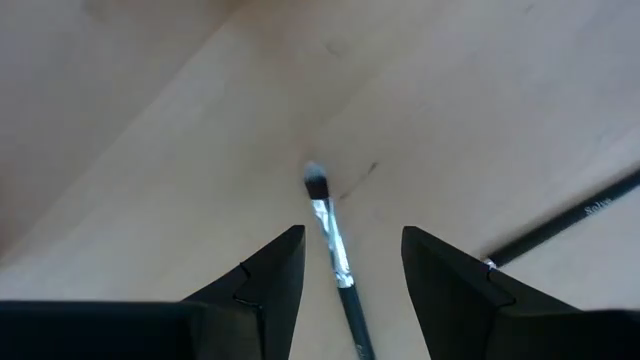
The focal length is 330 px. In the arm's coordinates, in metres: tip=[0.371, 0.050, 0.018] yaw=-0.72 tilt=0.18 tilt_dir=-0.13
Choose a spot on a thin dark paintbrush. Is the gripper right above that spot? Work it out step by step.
Thin dark paintbrush: pixel (332, 245)
Going straight down, the gripper lands at: (339, 215)
Offset right in the picture ≈ -0.003 m
Offset up in the picture ≈ -0.013 m
Picture right, in the arm's axes = (cos(yaw), sin(yaw)) = (cos(-0.72), sin(-0.72)) = (0.752, -0.659)
Picture up, in the arm's axes = (-sin(yaw), cos(yaw)) = (0.659, 0.752)
Move = offset right × picture right + offset up × picture up = -0.003 × (0.752, -0.659) + (-0.013) × (0.659, 0.752) = (-0.011, -0.008) m
Target = tip + move = (0.371, 0.050) + (-0.011, -0.008) = (0.360, 0.042) m
Length of the move = √((-0.011)² + (-0.008)²) = 0.014 m
Lined up (within 0.02 m)? 0.014 < 0.02, so yes
